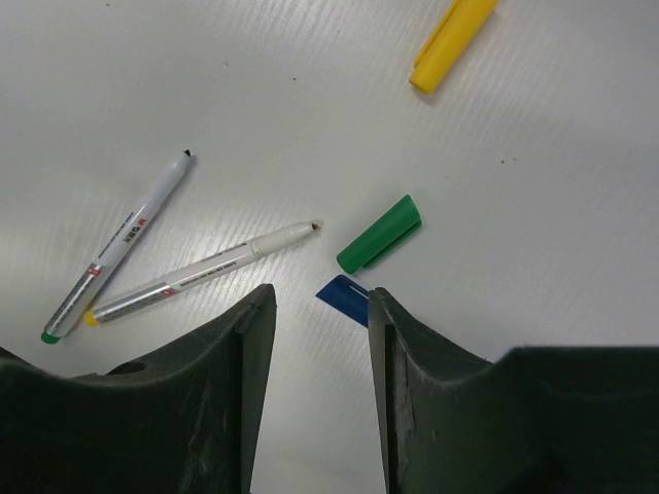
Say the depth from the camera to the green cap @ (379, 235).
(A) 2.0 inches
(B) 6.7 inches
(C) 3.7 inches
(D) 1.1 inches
(B) 6.7 inches
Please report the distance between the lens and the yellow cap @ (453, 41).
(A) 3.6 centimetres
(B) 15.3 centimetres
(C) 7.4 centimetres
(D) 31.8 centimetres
(B) 15.3 centimetres
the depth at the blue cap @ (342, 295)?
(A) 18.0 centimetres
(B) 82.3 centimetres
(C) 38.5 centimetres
(A) 18.0 centimetres
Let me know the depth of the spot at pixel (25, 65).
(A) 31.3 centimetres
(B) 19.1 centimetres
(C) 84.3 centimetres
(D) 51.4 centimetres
(B) 19.1 centimetres
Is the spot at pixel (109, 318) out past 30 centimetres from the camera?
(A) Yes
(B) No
(B) No
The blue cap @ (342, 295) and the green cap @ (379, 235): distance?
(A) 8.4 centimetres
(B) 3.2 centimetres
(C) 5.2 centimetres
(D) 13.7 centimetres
(B) 3.2 centimetres
